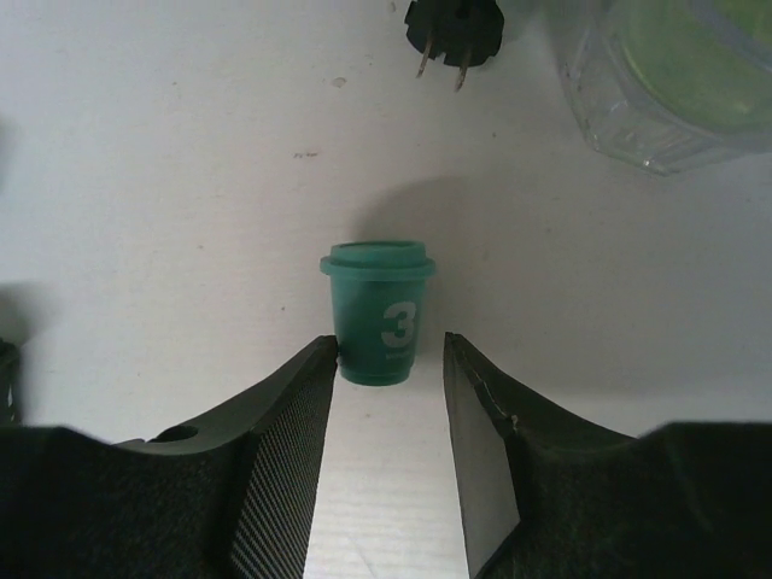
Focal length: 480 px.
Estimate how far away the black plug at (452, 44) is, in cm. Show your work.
True span ≈ 2.8 cm
Opposite edges: (410, 44), (499, 44)
Span in the image = 499 - 410 = 89 px
Distance from the camera = focal length · true span / span in the image = 480 · 2.8 / 89 = 15.1 cm
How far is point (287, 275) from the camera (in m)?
0.17
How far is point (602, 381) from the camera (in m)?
0.16
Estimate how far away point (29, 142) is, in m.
0.19
